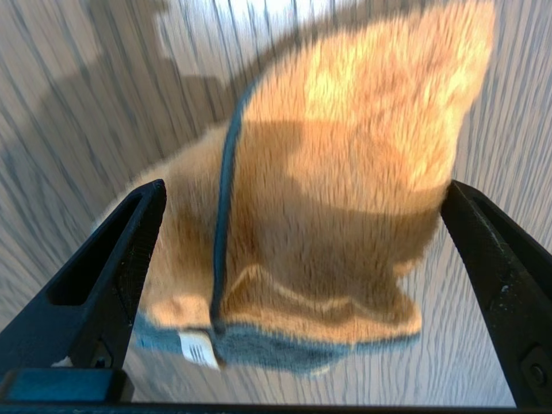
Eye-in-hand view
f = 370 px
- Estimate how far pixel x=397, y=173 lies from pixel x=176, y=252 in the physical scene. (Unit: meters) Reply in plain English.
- The real-world distance between pixel x=176, y=252 and pixel x=397, y=173 is approximately 0.081 m.
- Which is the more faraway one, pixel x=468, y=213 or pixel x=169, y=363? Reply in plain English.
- Given pixel x=468, y=213 and pixel x=169, y=363, the farther one from the lens is pixel x=169, y=363.
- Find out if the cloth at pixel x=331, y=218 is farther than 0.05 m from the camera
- yes
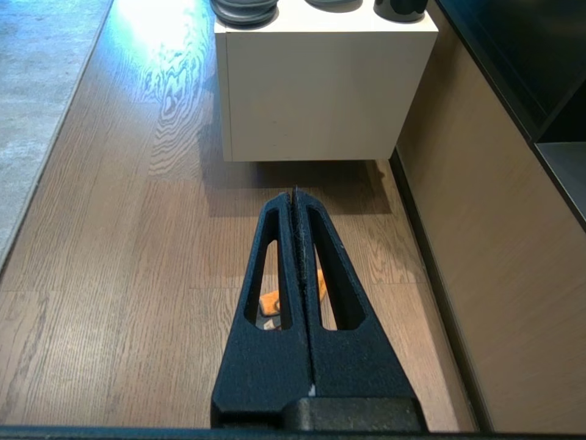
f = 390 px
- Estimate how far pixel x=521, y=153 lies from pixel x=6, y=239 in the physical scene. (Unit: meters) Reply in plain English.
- The real-world distance between pixel x=6, y=239 and pixel x=521, y=153 is approximately 0.996 m.
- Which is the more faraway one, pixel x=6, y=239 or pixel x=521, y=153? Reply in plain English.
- Given pixel x=6, y=239 and pixel x=521, y=153, the farther one from the lens is pixel x=6, y=239.
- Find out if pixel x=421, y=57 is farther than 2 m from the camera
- no
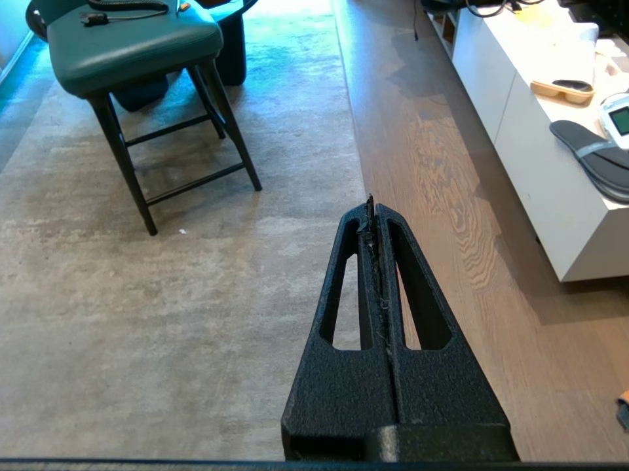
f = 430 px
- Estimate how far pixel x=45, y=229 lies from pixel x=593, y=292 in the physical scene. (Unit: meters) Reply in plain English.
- The real-world distance between pixel x=593, y=292 and pixel x=45, y=229 is approximately 1.841 m.
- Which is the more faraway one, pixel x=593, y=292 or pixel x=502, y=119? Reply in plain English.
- Given pixel x=593, y=292 and pixel x=502, y=119, the farther one from the lens is pixel x=502, y=119.
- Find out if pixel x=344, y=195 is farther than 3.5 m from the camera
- no
